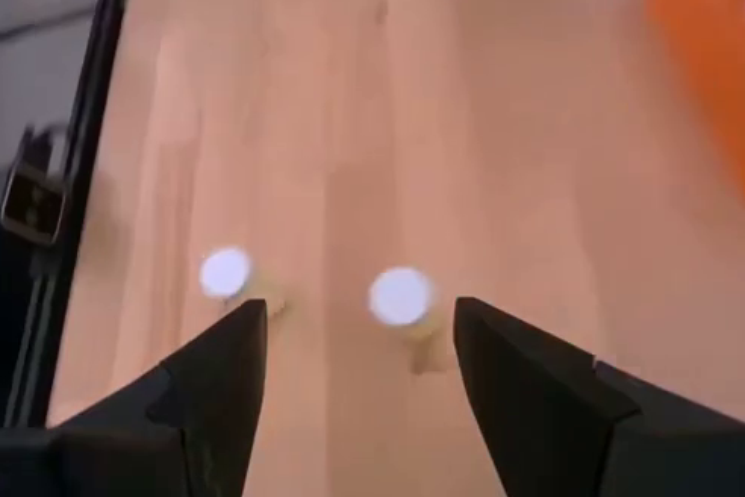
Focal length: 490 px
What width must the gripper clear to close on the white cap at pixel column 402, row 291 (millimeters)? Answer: roughly 27mm
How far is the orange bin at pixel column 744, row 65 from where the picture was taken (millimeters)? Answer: roughly 218mm
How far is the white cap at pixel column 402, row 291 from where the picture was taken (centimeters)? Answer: roughly 21.7cm
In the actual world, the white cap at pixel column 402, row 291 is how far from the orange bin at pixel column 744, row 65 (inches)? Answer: roughly 7.3in
